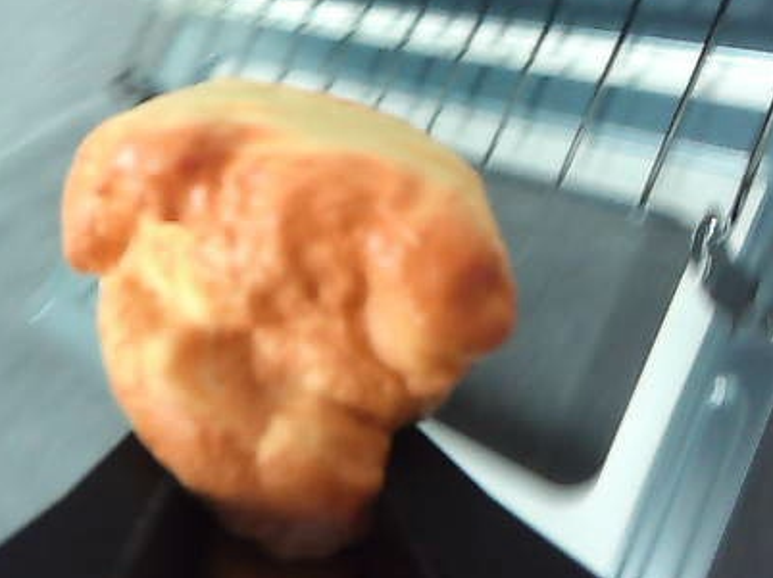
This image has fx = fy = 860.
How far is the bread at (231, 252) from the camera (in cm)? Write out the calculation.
Physical size ≈ 4.4 cm
Edges: (87, 140), (431, 408)
Apparent size = sqrt((431 - 87)^2 + (408 - 140)^2) = 436 px
Depth = focal length * physical size / apparent size = 860 * 4.4 / 436 = 8.7 cm
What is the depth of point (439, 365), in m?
0.082
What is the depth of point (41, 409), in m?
0.436
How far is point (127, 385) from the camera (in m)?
0.083
